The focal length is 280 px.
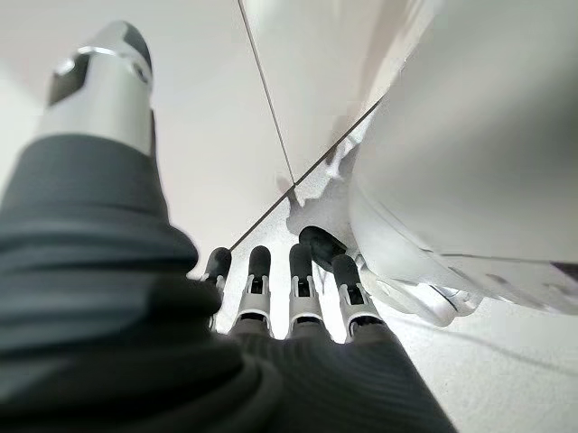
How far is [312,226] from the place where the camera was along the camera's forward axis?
55.8 cm

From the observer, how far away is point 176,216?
32.5 cm

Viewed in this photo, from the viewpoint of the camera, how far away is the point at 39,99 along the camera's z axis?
152 mm

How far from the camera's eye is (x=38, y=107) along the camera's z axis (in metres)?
0.154

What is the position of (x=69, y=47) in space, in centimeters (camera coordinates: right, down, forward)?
(-10.0, -7.7, 14.6)

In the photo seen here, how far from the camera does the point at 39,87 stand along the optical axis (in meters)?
0.148

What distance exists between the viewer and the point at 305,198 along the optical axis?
572mm

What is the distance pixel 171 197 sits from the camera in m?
0.290

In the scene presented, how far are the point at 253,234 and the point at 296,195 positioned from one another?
0.119 metres

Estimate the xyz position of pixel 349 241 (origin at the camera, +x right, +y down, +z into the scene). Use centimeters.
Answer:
(15.5, 8.1, 54.6)

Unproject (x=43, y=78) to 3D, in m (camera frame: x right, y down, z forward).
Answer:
(-0.114, -0.062, 0.147)

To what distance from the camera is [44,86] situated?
5.88 inches

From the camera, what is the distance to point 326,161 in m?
0.590
